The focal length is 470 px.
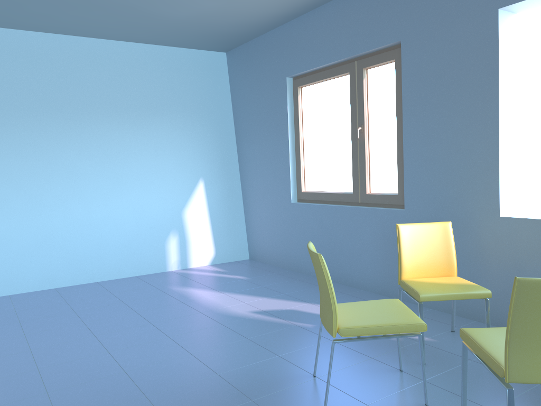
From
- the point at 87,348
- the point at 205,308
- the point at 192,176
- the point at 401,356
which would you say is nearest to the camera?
the point at 401,356

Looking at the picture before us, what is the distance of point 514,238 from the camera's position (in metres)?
2.86

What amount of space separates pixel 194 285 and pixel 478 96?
114 inches

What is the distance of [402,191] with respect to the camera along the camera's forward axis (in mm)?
3639

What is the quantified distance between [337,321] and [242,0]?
118 inches

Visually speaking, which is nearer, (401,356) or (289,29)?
(401,356)

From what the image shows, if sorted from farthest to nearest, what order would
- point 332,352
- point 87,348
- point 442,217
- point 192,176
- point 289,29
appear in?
point 192,176 → point 289,29 → point 442,217 → point 87,348 → point 332,352

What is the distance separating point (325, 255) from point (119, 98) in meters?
2.71

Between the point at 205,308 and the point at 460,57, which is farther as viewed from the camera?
the point at 205,308

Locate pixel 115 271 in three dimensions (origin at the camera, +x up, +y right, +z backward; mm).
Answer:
(-712, -1601, -4837)

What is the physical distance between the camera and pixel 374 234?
3.85 metres

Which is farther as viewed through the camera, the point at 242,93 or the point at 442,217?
the point at 242,93

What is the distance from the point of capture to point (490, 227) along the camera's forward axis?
118 inches

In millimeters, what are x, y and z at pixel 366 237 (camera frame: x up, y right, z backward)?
(-285, 807, -3924)

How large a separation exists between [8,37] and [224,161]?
8.16 ft

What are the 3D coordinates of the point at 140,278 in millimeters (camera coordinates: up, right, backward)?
(-777, -1339, -4836)

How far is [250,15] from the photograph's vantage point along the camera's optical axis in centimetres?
435

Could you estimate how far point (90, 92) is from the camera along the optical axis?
4.80 meters

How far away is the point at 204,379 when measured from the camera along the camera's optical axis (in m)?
2.43

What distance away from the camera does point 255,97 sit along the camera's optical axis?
17.1 ft

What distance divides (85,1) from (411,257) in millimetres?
3243

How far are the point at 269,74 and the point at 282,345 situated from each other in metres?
3.07

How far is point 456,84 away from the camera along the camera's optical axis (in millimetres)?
3113
